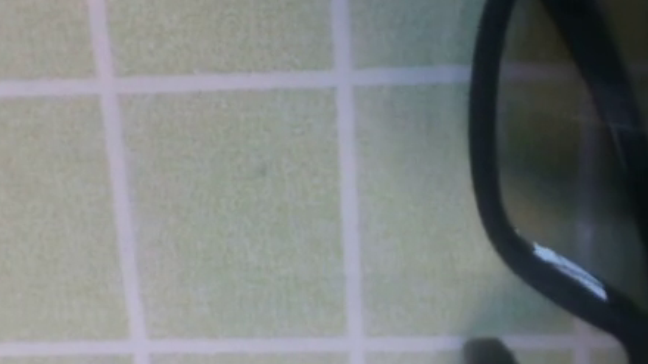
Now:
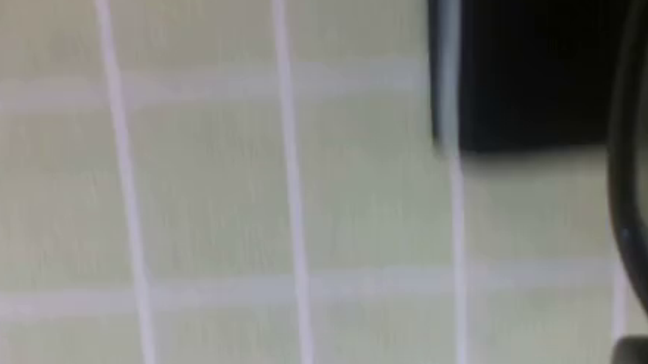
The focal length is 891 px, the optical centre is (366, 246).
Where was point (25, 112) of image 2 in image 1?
out of view
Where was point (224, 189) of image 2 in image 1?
out of view
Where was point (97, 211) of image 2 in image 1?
out of view
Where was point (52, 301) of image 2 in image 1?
out of view
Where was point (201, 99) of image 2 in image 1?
out of view
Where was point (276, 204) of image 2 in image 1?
out of view
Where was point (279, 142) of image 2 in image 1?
out of view
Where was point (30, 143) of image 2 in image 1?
out of view
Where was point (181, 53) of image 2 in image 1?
out of view
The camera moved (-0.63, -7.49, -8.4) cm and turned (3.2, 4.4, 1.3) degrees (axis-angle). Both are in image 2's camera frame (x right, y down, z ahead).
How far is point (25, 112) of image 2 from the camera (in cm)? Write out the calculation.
Same point in image 1: out of view, so can't triangulate
Depth ≈ 21.5 cm
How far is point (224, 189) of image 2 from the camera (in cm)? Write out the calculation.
Same point in image 1: out of view, so can't triangulate
Depth ≈ 22.3 cm
